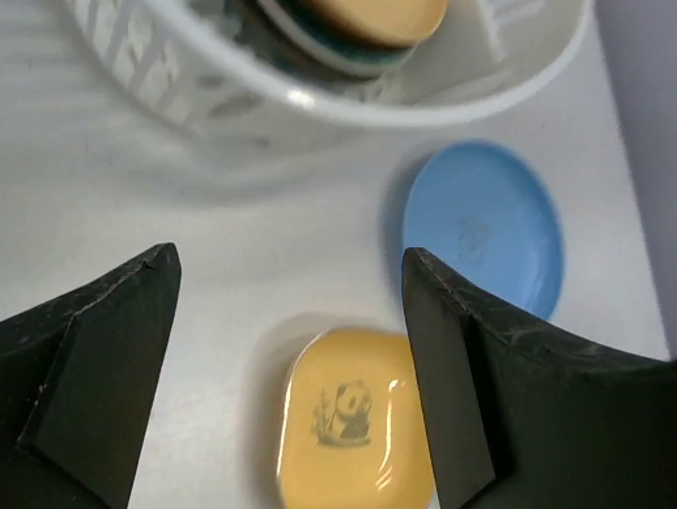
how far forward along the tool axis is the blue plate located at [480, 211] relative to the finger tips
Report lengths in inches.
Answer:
9.4 in
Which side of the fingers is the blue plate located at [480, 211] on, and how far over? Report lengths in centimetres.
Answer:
17.9 cm right
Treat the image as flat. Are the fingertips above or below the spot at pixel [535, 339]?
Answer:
Above
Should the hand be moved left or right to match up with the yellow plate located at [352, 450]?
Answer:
Right
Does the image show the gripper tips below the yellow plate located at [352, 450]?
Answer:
No
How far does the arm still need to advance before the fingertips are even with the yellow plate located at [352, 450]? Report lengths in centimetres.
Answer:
2.1 cm
